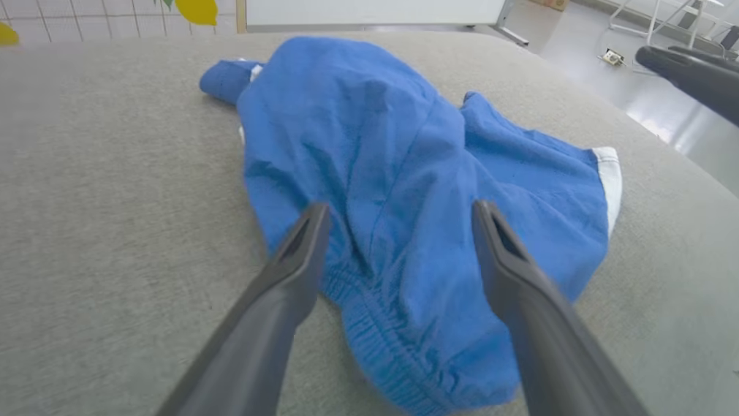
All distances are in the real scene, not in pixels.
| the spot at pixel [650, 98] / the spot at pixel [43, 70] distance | 2203 millimetres |
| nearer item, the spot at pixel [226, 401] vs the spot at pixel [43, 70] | The spot at pixel [226, 401] |
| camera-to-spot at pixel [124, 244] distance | 168 millimetres |
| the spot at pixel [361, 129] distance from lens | 159 millimetres |
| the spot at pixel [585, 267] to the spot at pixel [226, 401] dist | 207 millimetres |
